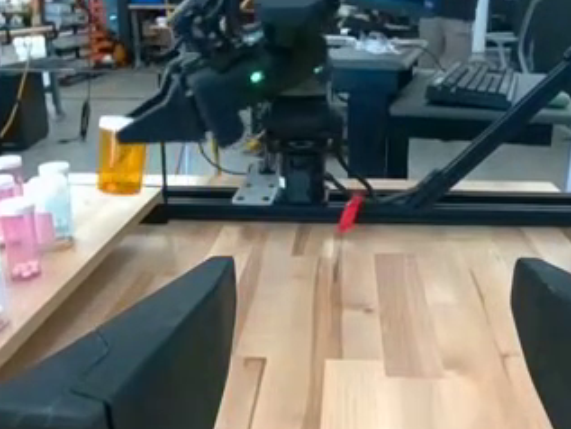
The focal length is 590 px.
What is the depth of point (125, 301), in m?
0.520
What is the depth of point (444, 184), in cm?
69.1
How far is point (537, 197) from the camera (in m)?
0.735
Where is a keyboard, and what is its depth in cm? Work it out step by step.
Position in the image: (476, 83)
Edges: (432, 80), (515, 87)
Span in pixels = sqrt((515 - 432)**2 + (87 - 80)**2) = 83 px
Physical span ~ 16.5 cm
Depth = focal length * physical span / span in pixels = 590 * 16.5 / 83 = 117.3 cm
